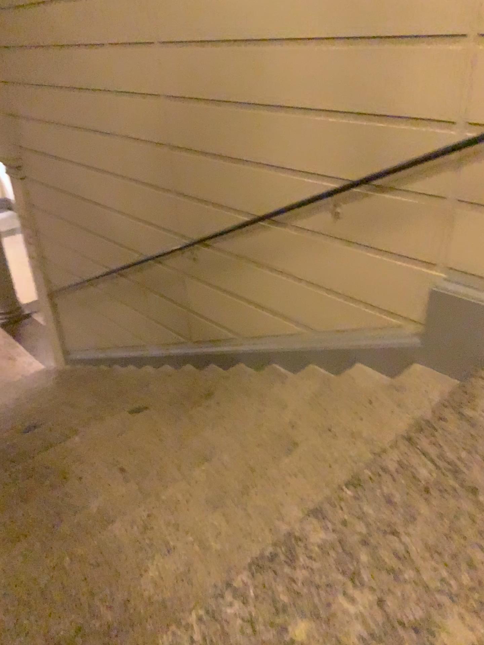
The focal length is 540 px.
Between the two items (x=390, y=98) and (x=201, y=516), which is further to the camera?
(x=390, y=98)

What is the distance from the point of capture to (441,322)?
7.95 feet

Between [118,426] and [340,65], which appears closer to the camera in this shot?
[340,65]

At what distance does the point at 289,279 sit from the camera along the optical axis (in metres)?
3.15

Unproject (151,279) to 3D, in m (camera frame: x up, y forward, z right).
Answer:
(0.29, 4.39, -0.73)

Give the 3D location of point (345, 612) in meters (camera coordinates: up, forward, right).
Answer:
(-0.75, 1.36, 0.26)

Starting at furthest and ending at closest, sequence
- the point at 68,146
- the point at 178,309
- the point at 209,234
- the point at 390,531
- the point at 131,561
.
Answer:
the point at 68,146
the point at 178,309
the point at 209,234
the point at 131,561
the point at 390,531

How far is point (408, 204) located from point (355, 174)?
307 millimetres

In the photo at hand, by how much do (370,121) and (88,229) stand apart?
3.16m

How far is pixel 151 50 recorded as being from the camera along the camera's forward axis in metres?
3.34

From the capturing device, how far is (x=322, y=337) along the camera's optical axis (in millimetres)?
3086

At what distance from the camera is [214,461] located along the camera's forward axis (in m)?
2.33

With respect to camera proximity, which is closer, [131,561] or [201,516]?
[131,561]

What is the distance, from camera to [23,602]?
1756 mm

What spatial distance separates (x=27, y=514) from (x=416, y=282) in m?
2.08

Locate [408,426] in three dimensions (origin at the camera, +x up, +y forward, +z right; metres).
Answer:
(-0.43, 2.10, 0.65)

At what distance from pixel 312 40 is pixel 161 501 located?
83.3 inches

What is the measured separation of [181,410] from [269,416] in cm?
75

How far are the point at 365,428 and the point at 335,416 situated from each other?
0.76 feet

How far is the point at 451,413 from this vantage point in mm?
2037

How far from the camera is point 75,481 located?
2.67m

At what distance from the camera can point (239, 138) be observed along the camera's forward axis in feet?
9.97

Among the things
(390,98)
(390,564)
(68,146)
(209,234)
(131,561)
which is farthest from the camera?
(68,146)
